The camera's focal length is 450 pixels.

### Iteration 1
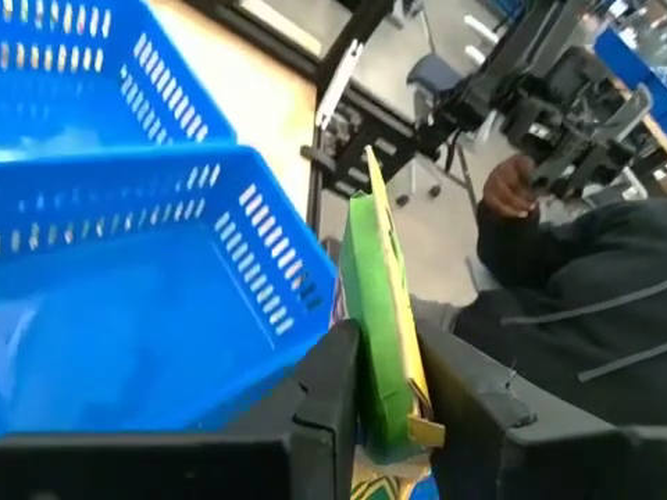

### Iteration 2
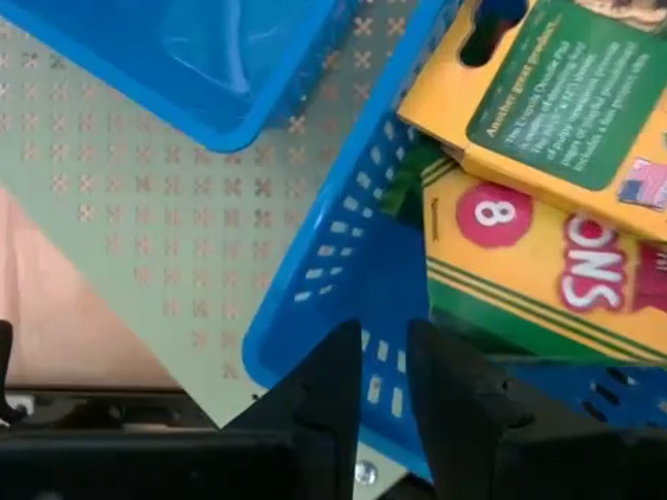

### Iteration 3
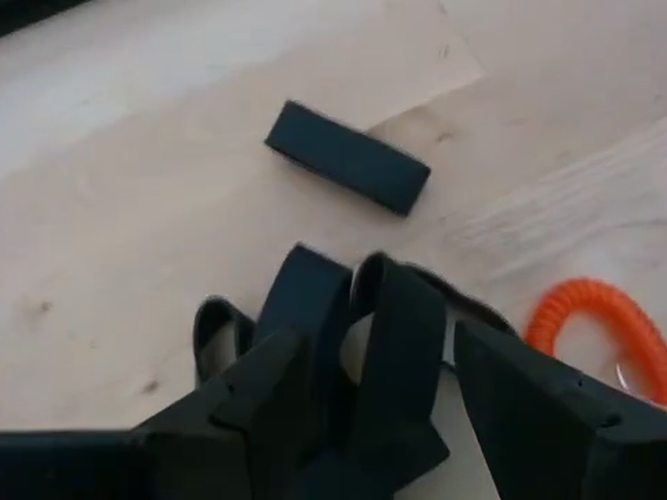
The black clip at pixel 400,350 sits 4.9 in from the camera.
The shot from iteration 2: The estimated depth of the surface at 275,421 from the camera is 2.4 in.
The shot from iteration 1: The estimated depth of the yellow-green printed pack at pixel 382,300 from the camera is 3.8 in.
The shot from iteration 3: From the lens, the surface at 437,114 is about 6.8 in away.
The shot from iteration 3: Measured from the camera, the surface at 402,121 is 6.8 in away.
